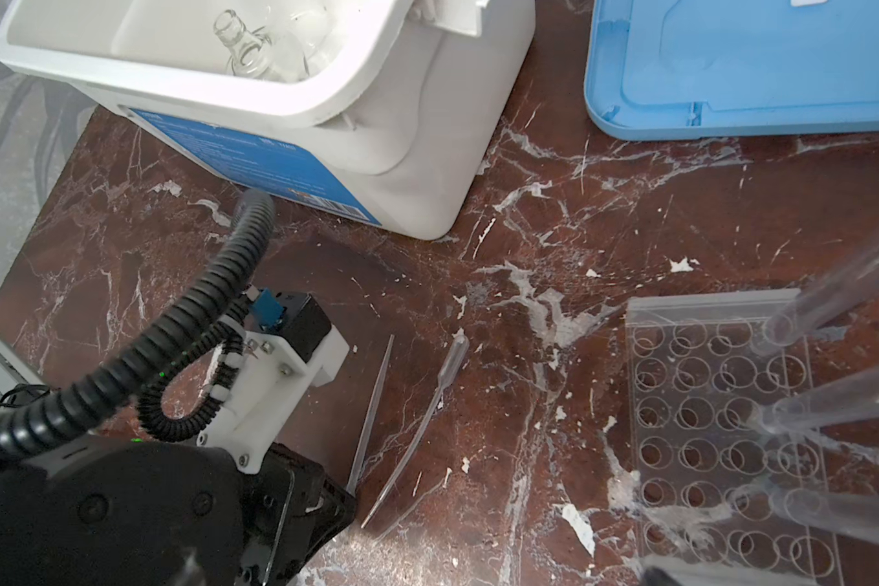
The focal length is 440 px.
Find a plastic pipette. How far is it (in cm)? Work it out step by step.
Pixel: (458, 348)
Edge pixels: (381, 504), (465, 335)
Span in pixels = sqrt((465 - 381)^2 + (504 - 335)^2) = 189 px
Actual span ≈ 12.3 cm
Distance from the camera = focal length * actual span / span in pixels = 440 * 12.3 / 189 = 28.6 cm
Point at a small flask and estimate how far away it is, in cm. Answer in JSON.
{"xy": [268, 55], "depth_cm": 37.7}
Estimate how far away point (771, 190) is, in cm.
25.7
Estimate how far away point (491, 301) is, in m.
0.306
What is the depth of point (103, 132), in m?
0.552
